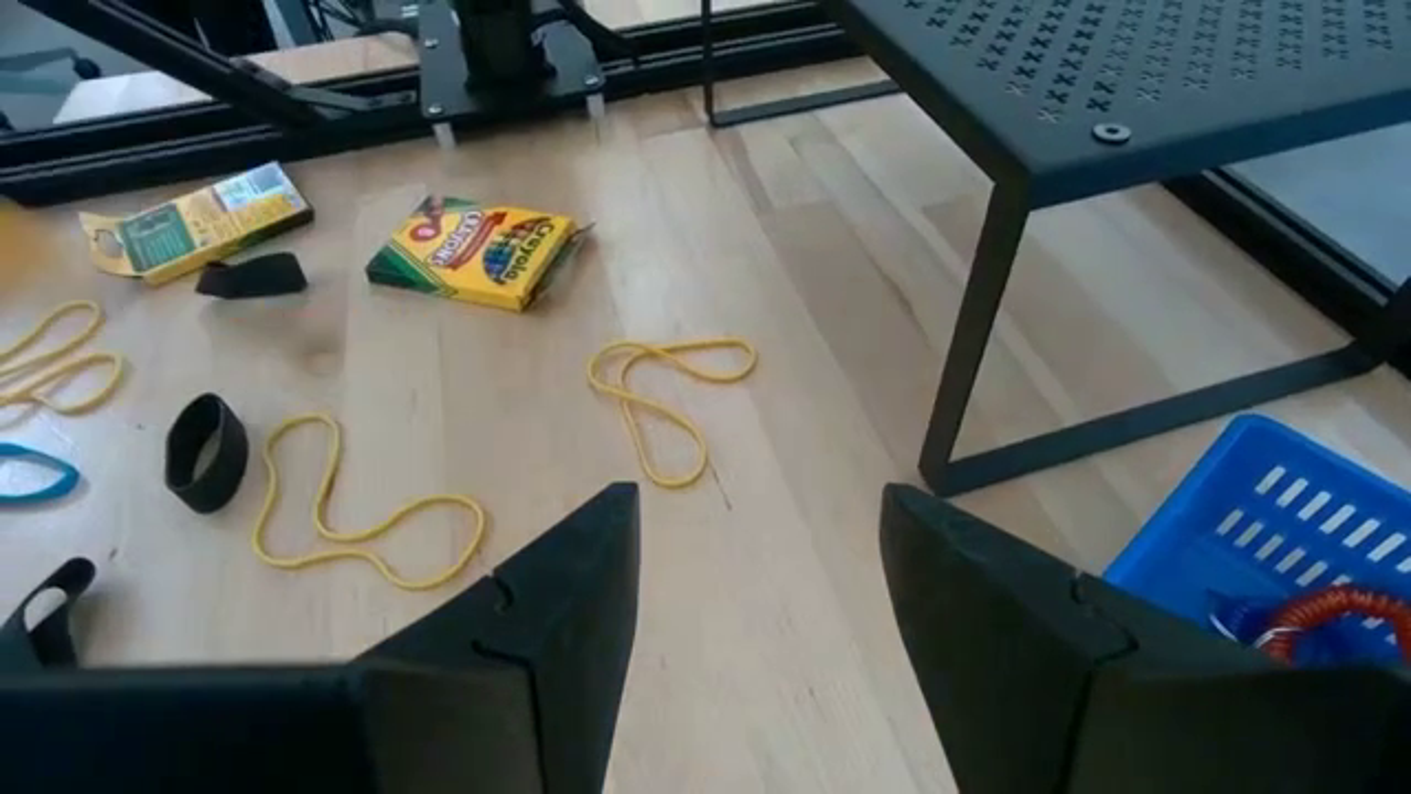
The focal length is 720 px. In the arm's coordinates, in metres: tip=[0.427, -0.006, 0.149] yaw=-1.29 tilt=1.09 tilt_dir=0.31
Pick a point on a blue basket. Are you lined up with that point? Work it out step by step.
Blue basket: at (1282, 521)
Going straight down, the gripper lands at: (770, 788)
Offset right in the picture ≈ 0.185 m
Offset up in the picture ≈ 0.075 m
Picture right, in the arm's axes = (cos(yaw), sin(yaw)) = (cos(-1.29), sin(-1.29)) = (0.277, -0.961)
Picture up, in the arm's axes = (-sin(yaw), cos(yaw)) = (0.961, 0.277)
Move = offset right × picture right + offset up × picture up = 0.185 × (0.277, -0.961) + 0.075 × (0.961, 0.277) = (0.123, -0.157) m
New position = tip + move = (0.427, -0.006) + (0.123, -0.157) = (0.550, -0.163) m
Distance to move = √(0.123² + (-0.157)²) = 0.199 m
Lined up (within 0.02 m)? 0.199 ≥ 0.02, so no
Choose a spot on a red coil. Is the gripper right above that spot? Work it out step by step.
Red coil: at (1339, 598)
Going straight down, the gripper lands at: (770, 788)
Offset right in the picture ≈ 0.192 m
Offset up in the picture ≈ 0.048 m
Picture right, in the arm's axes = (cos(yaw), sin(yaw)) = (cos(-1.29), sin(-1.29)) = (0.277, -0.961)
Picture up, in the arm's axes = (-sin(yaw), cos(yaw)) = (0.961, 0.277)
Move = offset right × picture right + offset up × picture up = 0.192 × (0.277, -0.961) + 0.048 × (0.961, 0.277) = (0.099, -0.171) m
New position = tip + move = (0.427, -0.006) + (0.099, -0.171) = (0.526, -0.177) m
Distance to move = √(0.099² + (-0.171)²) = 0.198 m
Lined up (within 0.02 m)? 0.198 ≥ 0.02, so no
